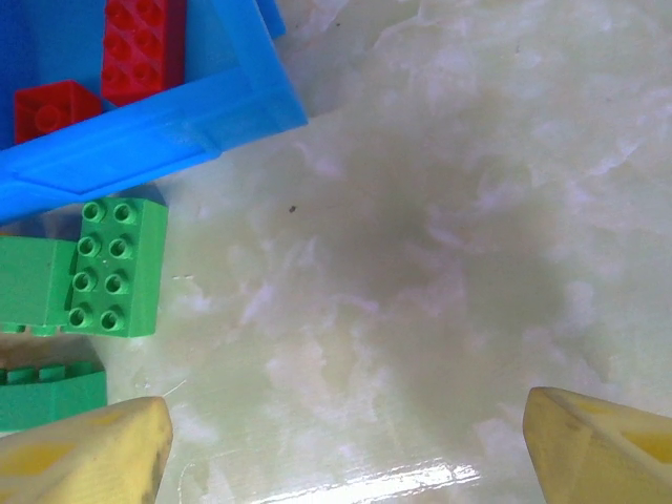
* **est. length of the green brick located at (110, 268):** 0.061 metres
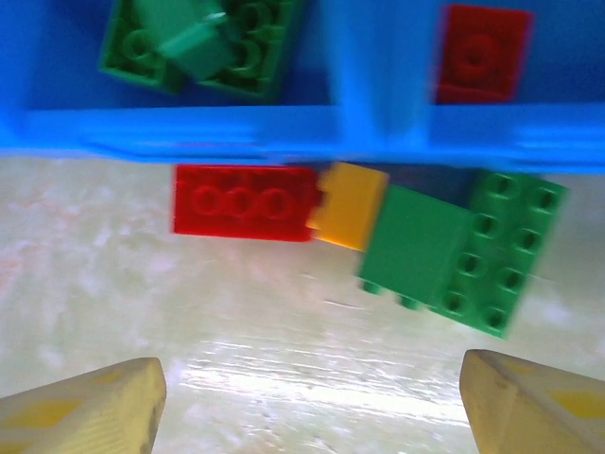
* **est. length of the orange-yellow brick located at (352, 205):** 0.032 metres
